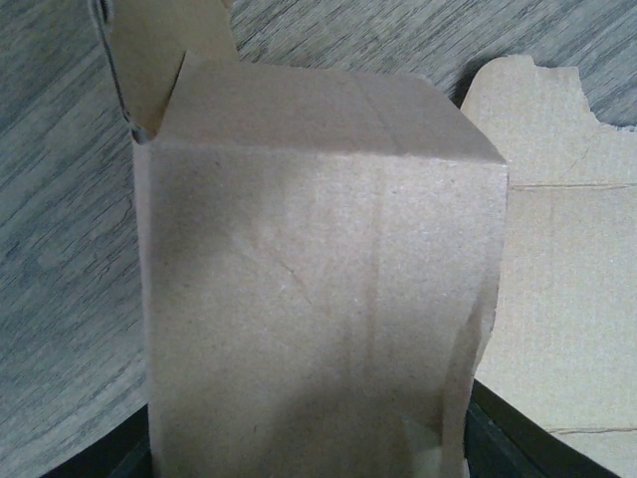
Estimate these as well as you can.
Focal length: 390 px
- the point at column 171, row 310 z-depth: 6 centimetres
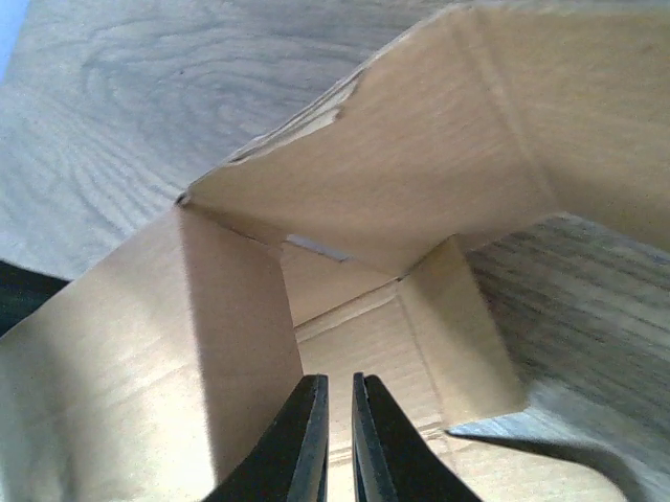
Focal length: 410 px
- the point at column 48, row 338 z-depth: 11 centimetres
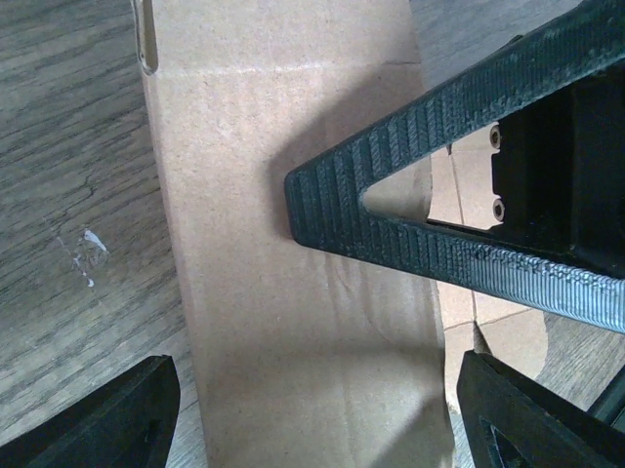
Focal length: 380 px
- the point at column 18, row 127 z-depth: 15 centimetres
